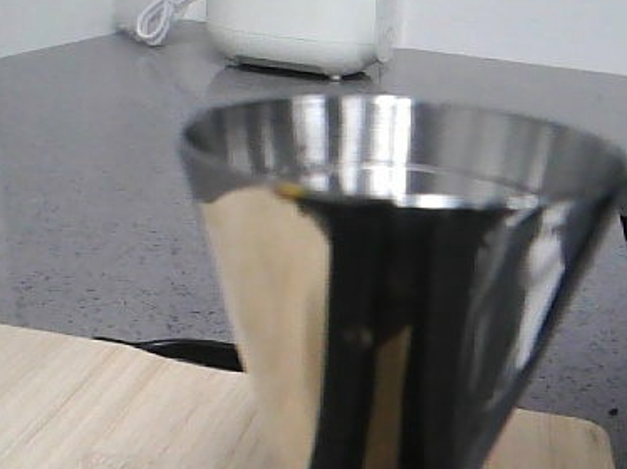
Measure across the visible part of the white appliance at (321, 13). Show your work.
Real size: about 21.1 cm
Endpoints: (208, 13), (394, 13)
Size in pixels = 394 - 208 = 186 px
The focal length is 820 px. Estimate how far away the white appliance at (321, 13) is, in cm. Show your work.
Depth = focal length * real size / size in pixels = 820 * 21.1 / 186 = 93.0 cm
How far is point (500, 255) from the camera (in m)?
0.072
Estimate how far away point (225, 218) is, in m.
0.076
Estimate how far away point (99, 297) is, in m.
0.389
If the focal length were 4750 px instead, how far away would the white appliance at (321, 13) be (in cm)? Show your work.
Depth = focal length * real size / size in pixels = 4750 * 21.1 / 186 = 538.8 cm
